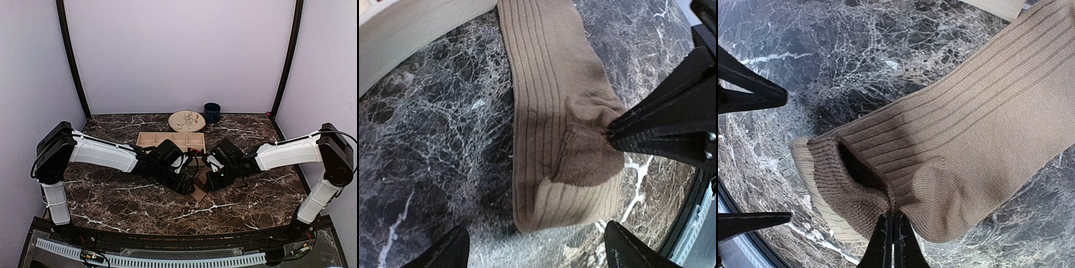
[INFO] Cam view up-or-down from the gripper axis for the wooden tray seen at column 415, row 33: up
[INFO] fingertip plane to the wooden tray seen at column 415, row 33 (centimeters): 4.1
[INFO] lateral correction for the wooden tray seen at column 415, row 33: left
